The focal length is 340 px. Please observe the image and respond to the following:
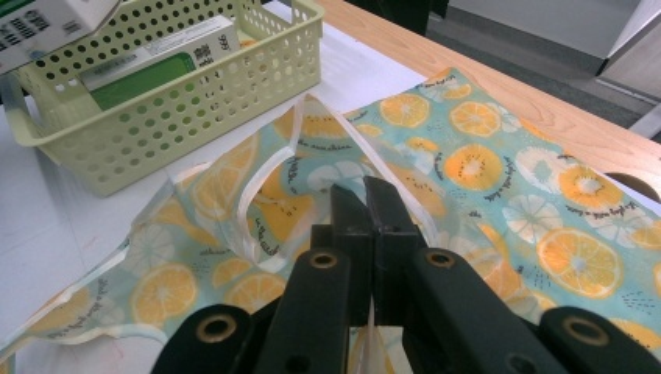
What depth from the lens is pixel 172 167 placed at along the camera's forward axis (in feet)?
1.119

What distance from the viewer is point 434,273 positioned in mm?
66

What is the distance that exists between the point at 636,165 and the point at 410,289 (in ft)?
1.223

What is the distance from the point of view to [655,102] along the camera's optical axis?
1.217 metres

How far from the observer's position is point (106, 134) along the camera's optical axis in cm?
28.2

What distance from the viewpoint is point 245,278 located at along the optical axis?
10.14 inches

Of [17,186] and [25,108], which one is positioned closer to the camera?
[25,108]

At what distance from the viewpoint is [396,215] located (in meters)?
0.087

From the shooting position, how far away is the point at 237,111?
14.02 inches

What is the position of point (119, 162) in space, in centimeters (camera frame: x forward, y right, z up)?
(30.5, -19.1, 2.1)

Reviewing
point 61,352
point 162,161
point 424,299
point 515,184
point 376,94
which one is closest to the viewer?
point 424,299

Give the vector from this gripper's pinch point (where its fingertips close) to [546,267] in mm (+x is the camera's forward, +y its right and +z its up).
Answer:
(134, 150, -53)

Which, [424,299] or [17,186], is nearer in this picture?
[424,299]

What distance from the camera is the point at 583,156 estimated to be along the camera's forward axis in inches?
13.08

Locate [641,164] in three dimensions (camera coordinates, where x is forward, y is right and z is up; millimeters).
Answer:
(320, 297, 21)

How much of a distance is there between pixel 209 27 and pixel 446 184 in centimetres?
26.5

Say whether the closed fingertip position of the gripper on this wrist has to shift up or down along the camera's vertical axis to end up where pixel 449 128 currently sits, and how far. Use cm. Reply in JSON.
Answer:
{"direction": "up", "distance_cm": 6.3}

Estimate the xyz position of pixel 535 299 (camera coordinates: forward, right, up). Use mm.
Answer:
(231, 141, -78)

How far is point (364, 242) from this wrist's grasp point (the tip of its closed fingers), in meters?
0.033

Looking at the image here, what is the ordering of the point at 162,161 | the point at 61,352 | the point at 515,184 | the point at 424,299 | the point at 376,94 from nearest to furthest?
the point at 424,299, the point at 61,352, the point at 515,184, the point at 162,161, the point at 376,94

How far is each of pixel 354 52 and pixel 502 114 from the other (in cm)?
21.1

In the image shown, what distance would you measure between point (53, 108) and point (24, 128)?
16.4 centimetres

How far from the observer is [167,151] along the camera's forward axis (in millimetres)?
332

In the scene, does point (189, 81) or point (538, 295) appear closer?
point (538, 295)

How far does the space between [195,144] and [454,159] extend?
25.6 cm

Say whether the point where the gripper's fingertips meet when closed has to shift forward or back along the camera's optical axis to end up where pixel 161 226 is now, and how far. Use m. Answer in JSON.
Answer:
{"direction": "forward", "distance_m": 0.137}

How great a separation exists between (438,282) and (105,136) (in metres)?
0.308
